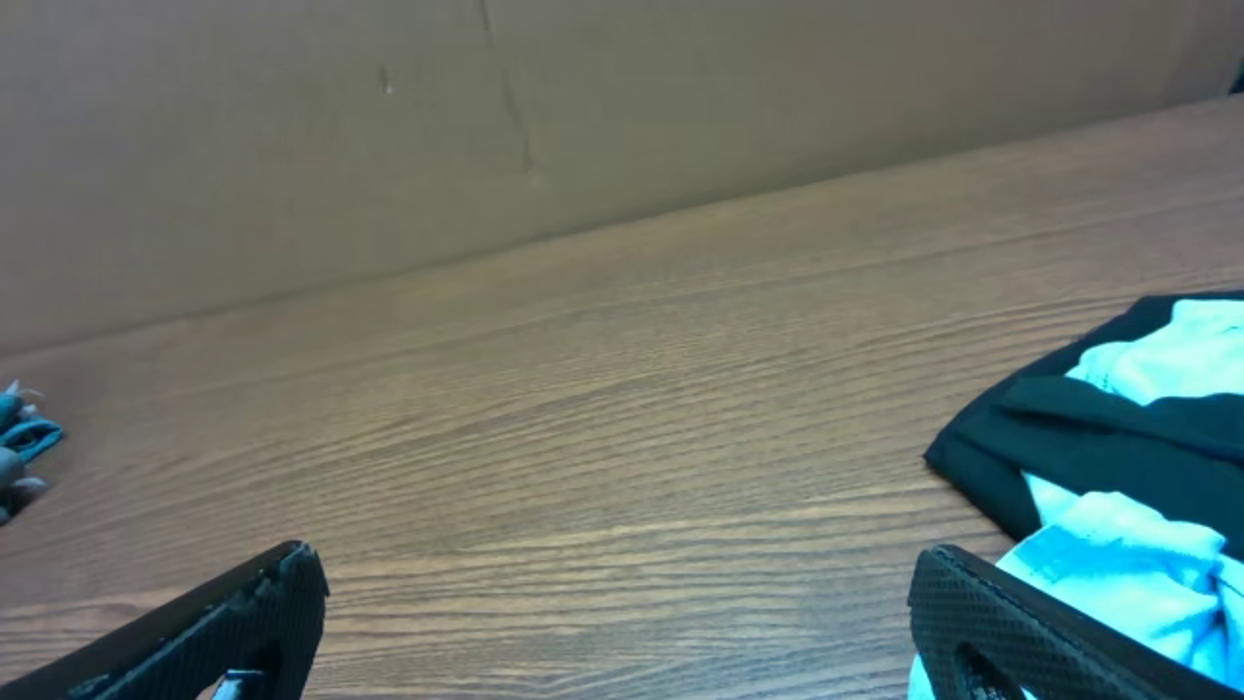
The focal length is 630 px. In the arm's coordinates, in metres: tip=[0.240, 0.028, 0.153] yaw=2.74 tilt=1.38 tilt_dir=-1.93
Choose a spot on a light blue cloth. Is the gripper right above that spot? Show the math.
Light blue cloth: at (1112, 580)
Where the gripper would land: below the image
Offset right in the image ≈ 0.138 m
Offset up in the image ≈ 0.068 m
Image right, in the arm's axes = (cos(yaw), sin(yaw)) = (cos(2.74), sin(2.74)) = (-0.920, 0.391)
Image up, in the arm's axes = (-sin(yaw), cos(yaw)) = (-0.391, -0.920)
Move = offset right × image right + offset up × image up = 0.138 × (-0.920, 0.391) + 0.068 × (-0.391, -0.920) = (-0.154, -0.009) m
Target = tip + move = (0.240, 0.028) + (-0.154, -0.009) = (0.086, 0.019) m
Length of the move = √((-0.154)² + (-0.009)²) = 0.154 m
Lined up (within 0.02 m)? 0.154 ≥ 0.02, so no
